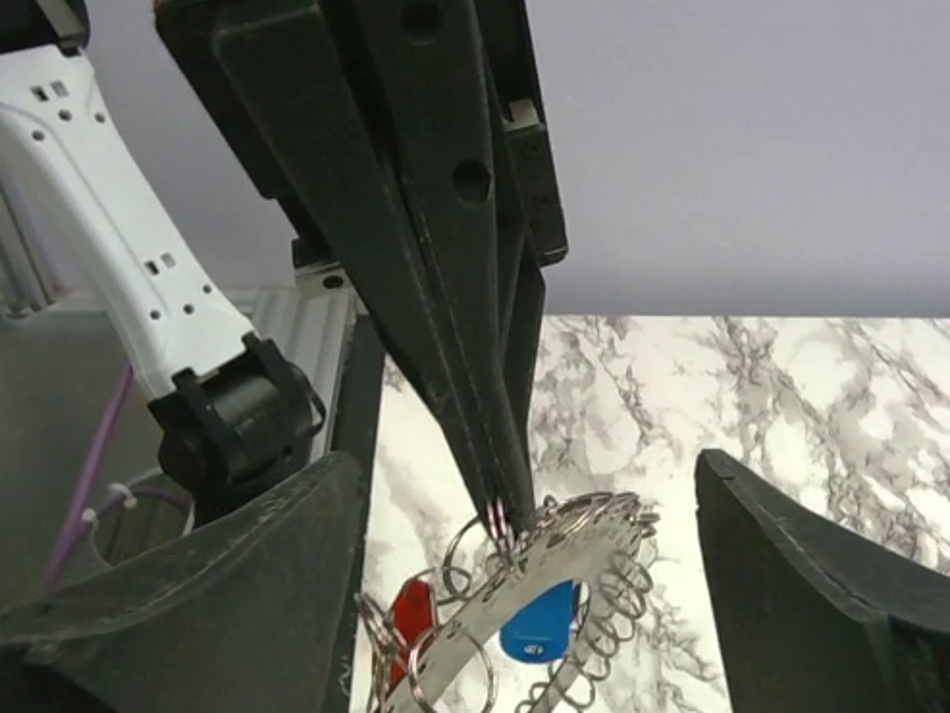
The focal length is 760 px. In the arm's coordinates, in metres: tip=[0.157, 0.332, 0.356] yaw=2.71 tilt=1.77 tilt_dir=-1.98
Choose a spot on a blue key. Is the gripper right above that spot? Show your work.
Blue key: pixel (534, 636)
Going straight down, the gripper lands at: (507, 603)
Offset right in the image ~ 0.009 m
Offset up in the image ~ 0.006 m (measured parallel to the ground, though from here the point appears below the landing spot)
Image right, in the arm's axes = (cos(yaw), sin(yaw)) = (cos(2.71), sin(2.71)) = (-0.908, 0.418)
Image up, in the arm's axes = (-sin(yaw), cos(yaw)) = (-0.418, -0.908)
Move = offset right * image right + offset up * image up = 0.009 * (-0.908, 0.418) + 0.006 * (-0.418, -0.908) = (-0.011, -0.002) m
Goal = tip + move = (0.157, 0.332) + (-0.011, -0.002) = (0.146, 0.330) m
Distance to move = sqrt((-0.011)**2 + (-0.002)**2) = 0.011 m
Lined up (within 0.02 m)? 0.011 < 0.02, so yes
